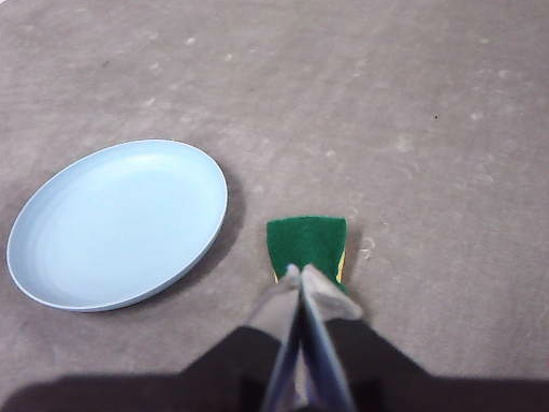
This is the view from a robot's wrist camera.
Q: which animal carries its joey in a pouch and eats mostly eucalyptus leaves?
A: the koala
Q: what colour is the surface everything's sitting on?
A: It's a brownish grey.
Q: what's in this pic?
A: A gripper at a green and yellow sponge-like piece, with an empty light blue plate to the left.
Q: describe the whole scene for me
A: A light blue plate with nothing on it sits on the left of a brownish-grey surface with some pale marks. Near the middle is a green piece with yellow edges, probably a scouring sponge. The gripper's fingers come in from the bottom and overlap it.
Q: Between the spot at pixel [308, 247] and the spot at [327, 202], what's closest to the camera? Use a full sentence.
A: In the depth comparison of the spot at pixel [308, 247] and the spot at [327, 202], the closer one is the spot at pixel [308, 247].
